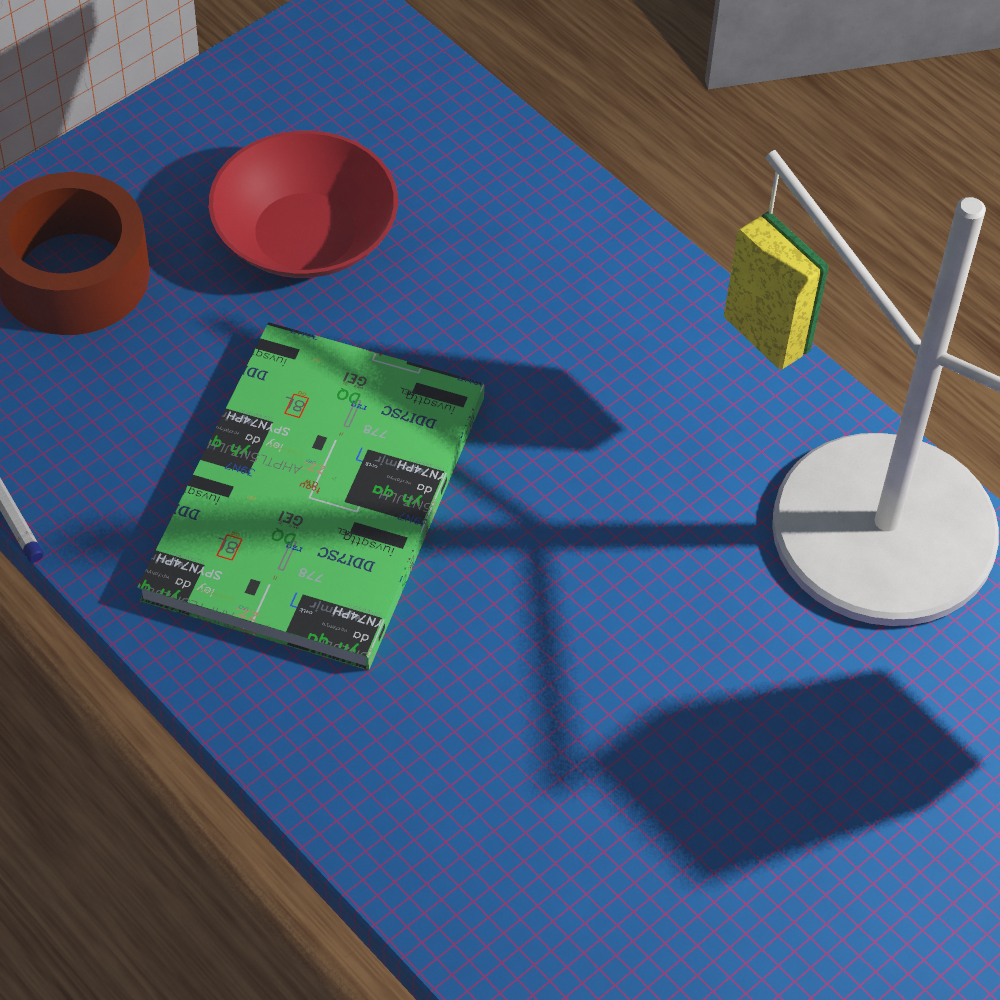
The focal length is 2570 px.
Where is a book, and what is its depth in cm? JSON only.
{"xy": [314, 495], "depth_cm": 166.1}
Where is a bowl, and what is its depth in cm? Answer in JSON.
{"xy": [303, 203], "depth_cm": 181.8}
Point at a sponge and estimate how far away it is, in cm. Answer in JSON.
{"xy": [775, 290], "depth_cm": 157.6}
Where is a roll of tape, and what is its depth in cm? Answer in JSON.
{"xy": [83, 289], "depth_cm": 171.4}
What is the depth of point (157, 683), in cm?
159.7
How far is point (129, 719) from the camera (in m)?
2.388
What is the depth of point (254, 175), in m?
1.812
